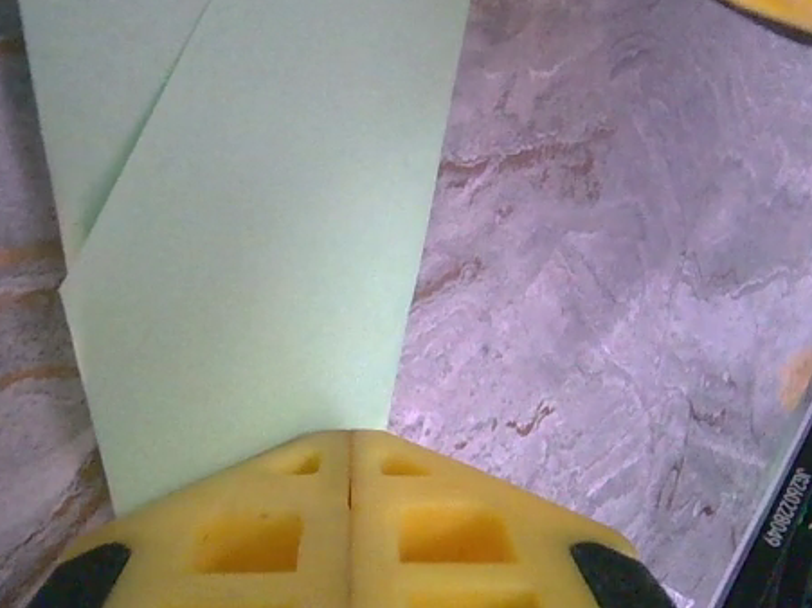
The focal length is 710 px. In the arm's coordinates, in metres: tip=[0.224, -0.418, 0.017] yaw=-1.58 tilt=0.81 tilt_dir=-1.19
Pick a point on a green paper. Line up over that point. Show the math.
Green paper: pixel (236, 294)
Going straight down, the gripper lands at: (328, 463)
Offset right in the image ~ -0.015 m
Offset up in the image ~ 0.028 m
Image right, in the arm's axes = (cos(yaw), sin(yaw)) = (cos(-1.58), sin(-1.58)) = (-0.009, -1.000)
Image up, in the arm's axes = (-sin(yaw), cos(yaw)) = (1.000, -0.009)
Move = offset right * image right + offset up * image up = -0.015 * (-0.009, -1.000) + 0.028 * (1.000, -0.009) = (0.028, 0.015) m
Goal = tip + move = (0.224, -0.418) + (0.028, 0.015) = (0.252, -0.403) m
Distance to move = sqrt(0.028**2 + 0.015**2) = 0.032 m
Already lined up (within 0.02 m)? 0.032 >= 0.02, so no
